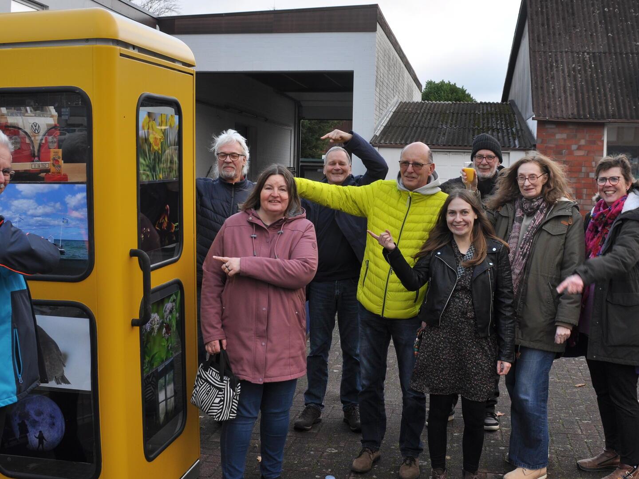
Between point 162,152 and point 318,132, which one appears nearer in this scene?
point 162,152

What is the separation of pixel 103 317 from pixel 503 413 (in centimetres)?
343

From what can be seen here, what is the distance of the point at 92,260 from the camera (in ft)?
9.74

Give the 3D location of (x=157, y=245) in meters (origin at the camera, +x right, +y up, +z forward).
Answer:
(-0.80, -0.03, 3.39)

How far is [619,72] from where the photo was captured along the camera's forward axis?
15228mm

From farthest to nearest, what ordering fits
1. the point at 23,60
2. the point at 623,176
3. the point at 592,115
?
the point at 592,115, the point at 623,176, the point at 23,60

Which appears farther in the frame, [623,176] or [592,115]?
[592,115]

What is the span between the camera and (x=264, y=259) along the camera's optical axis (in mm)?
3405

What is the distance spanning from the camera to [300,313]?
364 cm

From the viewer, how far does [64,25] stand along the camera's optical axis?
288 centimetres

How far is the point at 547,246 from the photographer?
3.75 m

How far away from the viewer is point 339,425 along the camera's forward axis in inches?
194

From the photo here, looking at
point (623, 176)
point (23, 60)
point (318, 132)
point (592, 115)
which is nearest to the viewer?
point (23, 60)

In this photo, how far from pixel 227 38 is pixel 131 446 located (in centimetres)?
1415

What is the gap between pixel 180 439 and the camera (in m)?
3.65

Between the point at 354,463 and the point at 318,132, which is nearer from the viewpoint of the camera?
the point at 354,463

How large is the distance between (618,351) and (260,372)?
6.50 feet

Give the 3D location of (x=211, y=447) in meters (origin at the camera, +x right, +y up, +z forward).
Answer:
(-0.71, -1.37, 4.53)

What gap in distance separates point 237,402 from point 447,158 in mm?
13237

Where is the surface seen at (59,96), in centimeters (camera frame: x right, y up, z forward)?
(-111, 61, 295)

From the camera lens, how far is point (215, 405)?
337cm

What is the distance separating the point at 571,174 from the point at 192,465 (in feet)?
42.0

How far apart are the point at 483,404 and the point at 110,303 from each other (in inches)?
80.8
